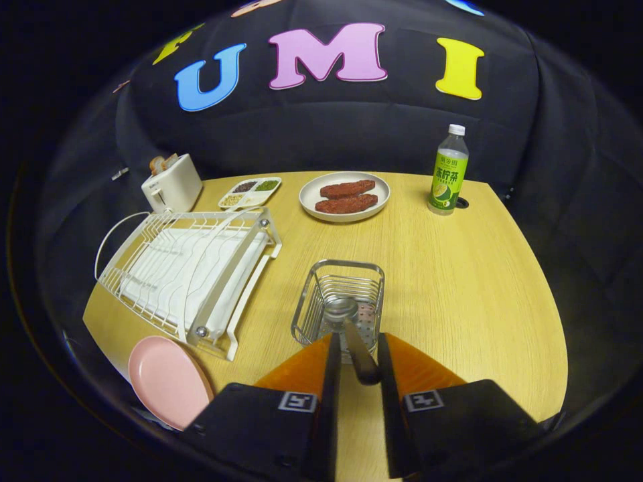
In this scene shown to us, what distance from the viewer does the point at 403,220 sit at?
0.395m

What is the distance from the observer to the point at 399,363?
0.299 ft

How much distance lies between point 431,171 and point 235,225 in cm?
59.6

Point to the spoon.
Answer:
(349, 329)

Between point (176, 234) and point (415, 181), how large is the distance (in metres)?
0.621

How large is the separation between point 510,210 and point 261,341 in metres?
0.951

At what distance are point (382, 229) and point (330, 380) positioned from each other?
13.10 inches

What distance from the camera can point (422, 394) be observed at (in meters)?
0.057

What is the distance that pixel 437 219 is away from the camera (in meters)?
0.382

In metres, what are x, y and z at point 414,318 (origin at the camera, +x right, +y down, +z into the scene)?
(0.116, 0.114, 0.245)

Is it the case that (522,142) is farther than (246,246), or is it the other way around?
(522,142)

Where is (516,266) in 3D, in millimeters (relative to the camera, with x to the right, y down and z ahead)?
(329, 48, 264)

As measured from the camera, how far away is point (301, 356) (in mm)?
110

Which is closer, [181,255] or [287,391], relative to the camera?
[287,391]

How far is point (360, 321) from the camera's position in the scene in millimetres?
243

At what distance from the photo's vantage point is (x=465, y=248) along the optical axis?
0.316 metres

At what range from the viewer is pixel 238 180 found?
649 mm
